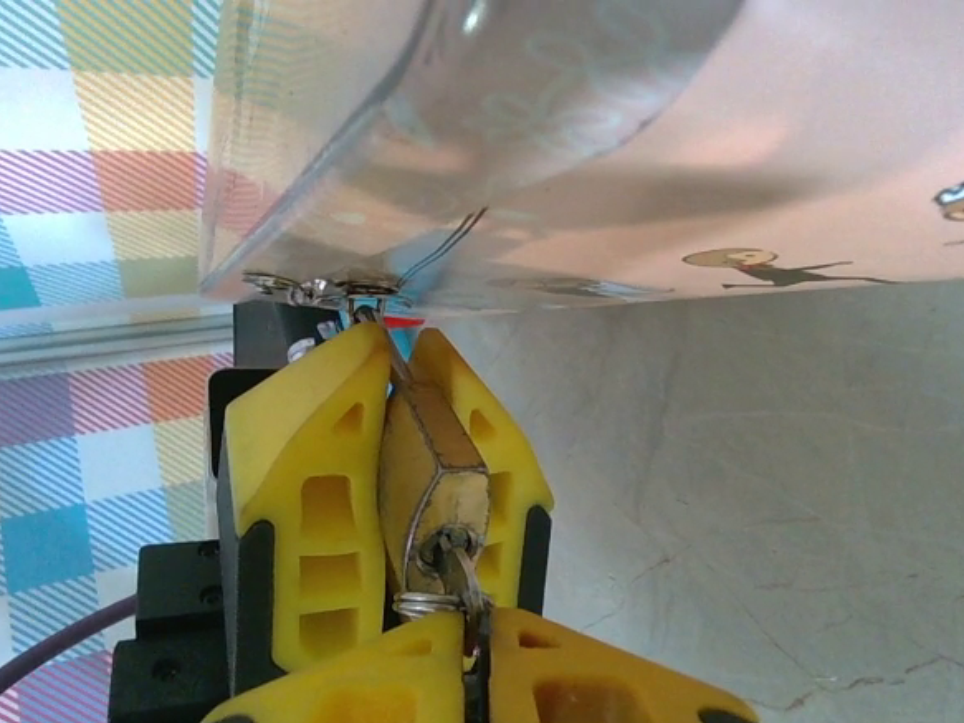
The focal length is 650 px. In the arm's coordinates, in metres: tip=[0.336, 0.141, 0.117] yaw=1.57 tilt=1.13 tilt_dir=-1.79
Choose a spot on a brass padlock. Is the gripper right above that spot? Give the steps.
Brass padlock: at (434, 472)
Spot straight below the gripper: (920, 503)
Error right in the image ≈ -0.008 m
Error up in the image ≈ 0.024 m
Image right, in the arm's axes = (cos(yaw), sin(yaw)) = (cos(1.57), sin(1.57)) = (0.001, 1.000)
Image up, in the arm's axes = (-sin(yaw), cos(yaw)) = (-1.000, 0.001)
Move = error right × image right + error up × image up = -0.008 × (0.001, 1.000) + 0.024 × (-1.000, 0.001) = (-0.024, -0.008) m
New position = tip + move = (0.336, 0.141) + (-0.024, -0.008) = (0.312, 0.133) m
Distance to move = √((-0.024)² + (-0.008)²) = 0.025 m
Lined up (within 0.02 m)? 0.025 ≥ 0.02, so no
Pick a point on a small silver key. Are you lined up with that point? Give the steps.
Small silver key: at (468, 583)
Spot straight below the gripper: (920, 503)
Error right in the image ≈ -0.001 m
Error up in the image ≈ 0.010 m (measured in the arm's xy plane; from this camera angle, the point appears below the landing spot)
Image right, in the arm's axes = (cos(yaw), sin(yaw)) = (cos(1.57), sin(1.57)) = (0.001, 1.000)
Image up, in the arm's axes = (-sin(yaw), cos(yaw)) = (-1.000, 0.001)
Move = error right × image right + error up × image up = -0.001 × (0.001, 1.000) + 0.010 × (-1.000, 0.001) = (-0.010, -0.001) m
New position = tip + move = (0.336, 0.141) + (-0.010, -0.001) = (0.326, 0.140) m
Distance to move = √((-0.010)² + (-0.001)²) = 0.010 m
Lined up (within 0.02 m)? 0.010 < 0.02, so yes
